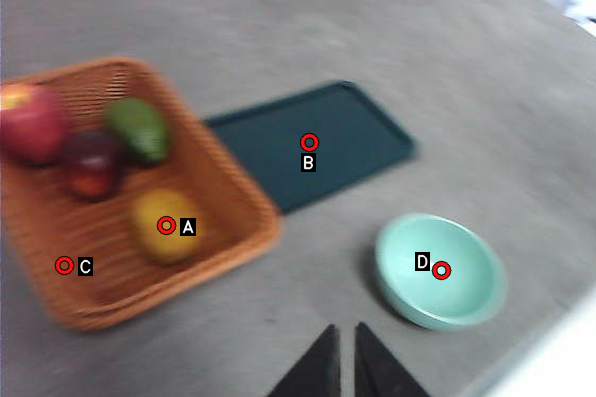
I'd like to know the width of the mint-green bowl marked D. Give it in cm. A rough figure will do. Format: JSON {"value_cm": 12}
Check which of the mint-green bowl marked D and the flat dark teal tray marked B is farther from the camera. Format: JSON {"value": "flat dark teal tray"}
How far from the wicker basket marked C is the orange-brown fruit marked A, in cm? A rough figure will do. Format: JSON {"value_cm": 9}
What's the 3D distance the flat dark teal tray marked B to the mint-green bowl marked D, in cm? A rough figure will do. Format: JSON {"value_cm": 23}
